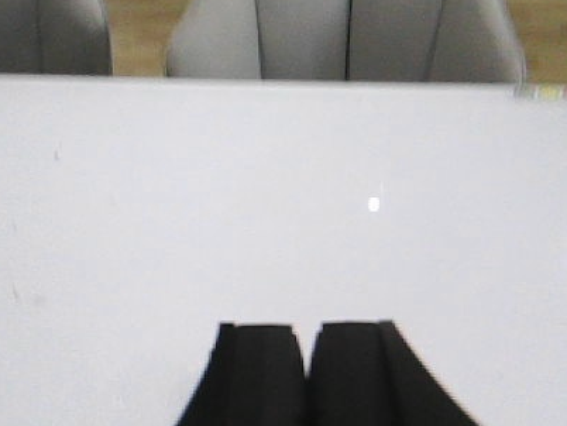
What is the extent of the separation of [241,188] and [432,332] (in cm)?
24.3

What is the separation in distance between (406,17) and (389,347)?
907 millimetres

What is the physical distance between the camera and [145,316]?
542 mm

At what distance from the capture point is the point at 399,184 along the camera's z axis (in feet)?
2.229

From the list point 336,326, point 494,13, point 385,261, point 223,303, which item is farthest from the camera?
point 494,13

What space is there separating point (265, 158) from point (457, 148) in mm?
204

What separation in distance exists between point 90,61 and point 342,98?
0.427 m

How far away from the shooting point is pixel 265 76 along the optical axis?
3.273ft

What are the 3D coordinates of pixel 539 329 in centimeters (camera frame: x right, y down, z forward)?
(19.4, 8.8, 52.9)

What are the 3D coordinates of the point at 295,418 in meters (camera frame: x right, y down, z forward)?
(0.002, 0.027, 0.092)

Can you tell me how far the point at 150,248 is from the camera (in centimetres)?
60.6

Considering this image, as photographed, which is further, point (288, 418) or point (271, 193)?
point (271, 193)

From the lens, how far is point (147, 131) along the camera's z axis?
30.12 inches

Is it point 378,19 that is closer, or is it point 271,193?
point 271,193

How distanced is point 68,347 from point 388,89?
1.644ft

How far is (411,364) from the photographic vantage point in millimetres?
101

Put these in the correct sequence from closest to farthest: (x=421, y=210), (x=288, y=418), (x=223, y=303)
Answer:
(x=288, y=418) < (x=223, y=303) < (x=421, y=210)

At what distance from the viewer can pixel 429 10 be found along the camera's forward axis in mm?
940

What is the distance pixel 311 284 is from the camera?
568 mm

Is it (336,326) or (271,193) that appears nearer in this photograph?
(336,326)

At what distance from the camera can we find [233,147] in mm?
737

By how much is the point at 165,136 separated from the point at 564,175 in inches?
16.39

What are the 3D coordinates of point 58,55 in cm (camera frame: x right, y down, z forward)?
(-34.9, -24.5, 108.3)
